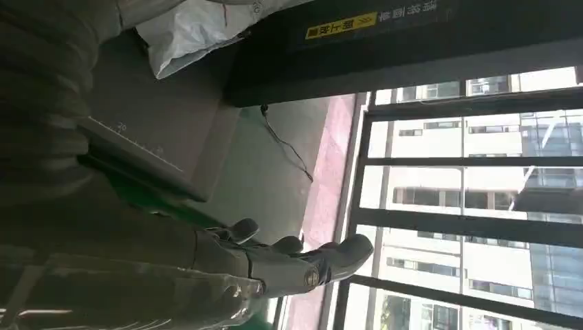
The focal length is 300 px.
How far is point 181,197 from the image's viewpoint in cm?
36.8

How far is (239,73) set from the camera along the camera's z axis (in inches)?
15.85

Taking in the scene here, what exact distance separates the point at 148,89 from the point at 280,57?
0.163 meters

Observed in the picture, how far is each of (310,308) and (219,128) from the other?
181.8 cm

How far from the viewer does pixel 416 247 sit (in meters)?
2.246

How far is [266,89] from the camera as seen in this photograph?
0.371m

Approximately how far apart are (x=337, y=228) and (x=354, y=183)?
36.8 centimetres

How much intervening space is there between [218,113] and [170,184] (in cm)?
11.6

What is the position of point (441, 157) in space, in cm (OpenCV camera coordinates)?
(115.7, -7.8, 228.5)

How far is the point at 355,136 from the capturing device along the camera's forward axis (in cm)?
230.2

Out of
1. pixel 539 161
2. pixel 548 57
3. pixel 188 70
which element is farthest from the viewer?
pixel 539 161

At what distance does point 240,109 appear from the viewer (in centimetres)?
43.4

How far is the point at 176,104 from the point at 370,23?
23.6cm

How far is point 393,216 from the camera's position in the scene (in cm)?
215.9

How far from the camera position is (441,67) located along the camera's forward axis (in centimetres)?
27.8

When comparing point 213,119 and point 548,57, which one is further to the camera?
point 213,119

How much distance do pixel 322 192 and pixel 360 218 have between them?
48.1 centimetres

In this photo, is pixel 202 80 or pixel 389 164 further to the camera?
pixel 389 164

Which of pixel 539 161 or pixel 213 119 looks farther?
pixel 539 161

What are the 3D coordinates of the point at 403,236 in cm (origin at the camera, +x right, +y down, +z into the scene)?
(85.7, 53.0, 228.0)

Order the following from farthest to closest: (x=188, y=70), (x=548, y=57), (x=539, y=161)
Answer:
(x=539, y=161)
(x=188, y=70)
(x=548, y=57)

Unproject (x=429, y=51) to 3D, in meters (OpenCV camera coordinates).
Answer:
(0.130, -0.109, 0.280)

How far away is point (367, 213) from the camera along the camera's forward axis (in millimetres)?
2241
